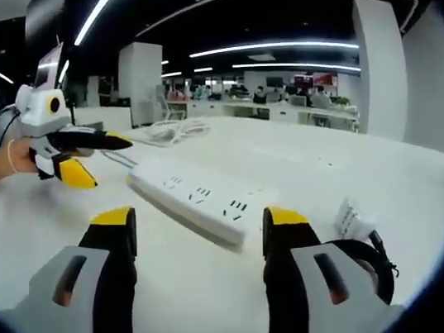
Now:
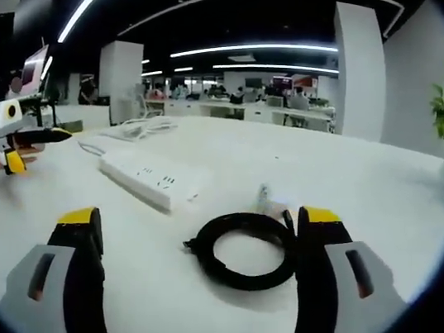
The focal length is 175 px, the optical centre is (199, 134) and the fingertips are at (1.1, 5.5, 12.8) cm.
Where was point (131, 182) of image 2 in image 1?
[179, 207]
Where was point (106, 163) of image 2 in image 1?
[141, 178]
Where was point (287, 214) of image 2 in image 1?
[375, 235]
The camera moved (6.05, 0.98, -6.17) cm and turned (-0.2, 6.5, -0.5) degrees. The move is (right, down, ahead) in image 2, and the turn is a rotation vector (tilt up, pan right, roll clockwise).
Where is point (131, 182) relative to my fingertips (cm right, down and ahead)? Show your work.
In image 1: (179, 207)
Lens distortion: too large to triangulate
Depth by eye ≈ 24.2 cm
Right of the camera ≈ -10.3 cm
Down from the camera ≈ 7.2 cm
From the fingertips = (right, down, depth) − fingertips = (-10.3, 7.2, 24.2) − (1.1, 5.5, 12.8) = (-11.4, 1.7, 11.4) cm
Between the fingers? no
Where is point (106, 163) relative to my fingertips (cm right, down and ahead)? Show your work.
In image 1: (141, 178)
Lens distortion: large, but it mostly cancels out here
Corrected for the turn = (141, 178) rotated by (0.2, -6.5, 0.5) degrees = (118, 179)
Shift in y = 179 − 163 = 16 px
Pixels from centre = 179 − 134 = 45 px
Depth = (focal length × move down − pixels from centre × move ahead) / shift = (175 × 0.98 − 45 × (-6.17)) / 16 = (171.5 − (-277.65)) / 16 = 449.15 / 16 = 28.1 cm
Right of the camera ≈ -16.9 cm
Down from the camera ≈ 5.2 cm
From the fingertips = (right, down, depth) − fingertips = (-16.9, 5.2, 28.1) − (1.1, 5.5, 12.8) = (-18.0, -0.3, 15.3) cm
Between the fingers? no
